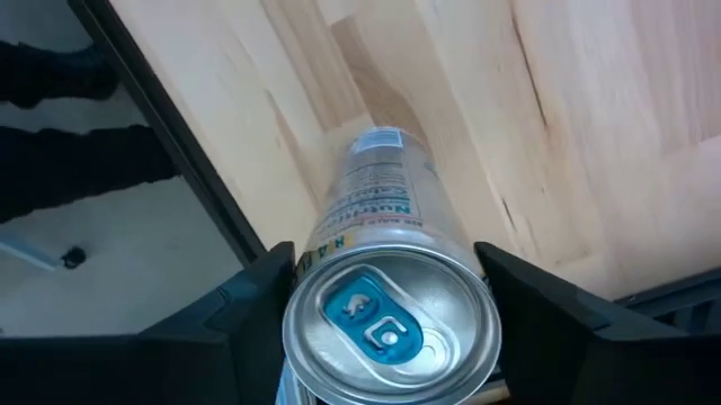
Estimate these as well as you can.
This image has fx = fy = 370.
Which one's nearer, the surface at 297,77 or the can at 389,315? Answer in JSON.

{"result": "can at 389,315"}

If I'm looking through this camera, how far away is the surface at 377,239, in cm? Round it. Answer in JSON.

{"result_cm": 8}

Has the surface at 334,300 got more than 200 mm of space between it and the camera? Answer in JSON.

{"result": false}

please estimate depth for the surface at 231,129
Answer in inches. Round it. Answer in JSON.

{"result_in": 8}

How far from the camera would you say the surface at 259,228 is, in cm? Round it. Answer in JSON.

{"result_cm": 24}

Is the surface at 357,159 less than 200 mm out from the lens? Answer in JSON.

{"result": true}

